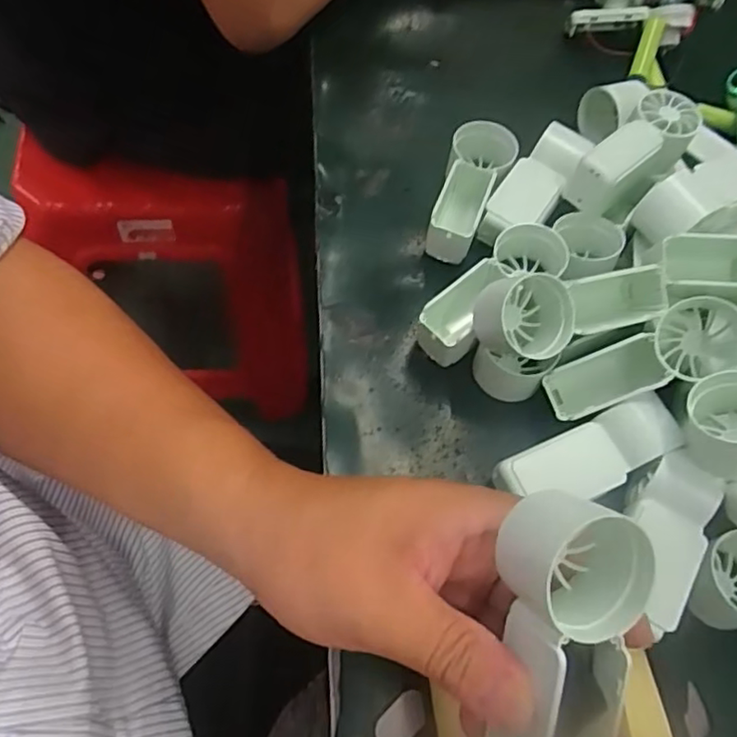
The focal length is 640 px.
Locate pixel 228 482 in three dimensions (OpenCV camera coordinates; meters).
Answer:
(-0.054, 0.044, 0.244)

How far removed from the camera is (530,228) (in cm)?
35.7

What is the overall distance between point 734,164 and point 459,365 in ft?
0.703

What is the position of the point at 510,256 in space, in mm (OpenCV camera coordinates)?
(82, -65, 369)

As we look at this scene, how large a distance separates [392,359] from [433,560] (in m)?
0.151

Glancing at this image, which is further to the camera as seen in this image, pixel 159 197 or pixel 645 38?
pixel 159 197

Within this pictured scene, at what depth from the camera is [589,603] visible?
0.691 feet

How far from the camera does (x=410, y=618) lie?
19.9 centimetres

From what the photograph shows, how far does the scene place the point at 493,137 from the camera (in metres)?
0.400

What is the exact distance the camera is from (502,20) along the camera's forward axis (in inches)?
20.08

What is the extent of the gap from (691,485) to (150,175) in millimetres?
628

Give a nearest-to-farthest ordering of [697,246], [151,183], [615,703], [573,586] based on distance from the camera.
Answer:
1. [615,703]
2. [573,586]
3. [697,246]
4. [151,183]

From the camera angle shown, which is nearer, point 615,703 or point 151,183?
point 615,703

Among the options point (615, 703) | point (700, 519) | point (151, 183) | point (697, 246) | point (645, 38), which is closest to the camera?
point (615, 703)

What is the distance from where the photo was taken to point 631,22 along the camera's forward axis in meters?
0.489

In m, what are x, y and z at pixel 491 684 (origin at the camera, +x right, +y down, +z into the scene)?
(0.038, 0.097, 0.195)

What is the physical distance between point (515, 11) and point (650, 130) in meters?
0.219

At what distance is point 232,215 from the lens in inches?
29.08

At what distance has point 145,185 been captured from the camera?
70.6cm

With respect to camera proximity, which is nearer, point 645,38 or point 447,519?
point 447,519

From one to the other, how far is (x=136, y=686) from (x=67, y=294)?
0.625 feet

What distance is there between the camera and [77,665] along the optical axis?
10.10 inches

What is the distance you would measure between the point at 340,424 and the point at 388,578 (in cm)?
13.7
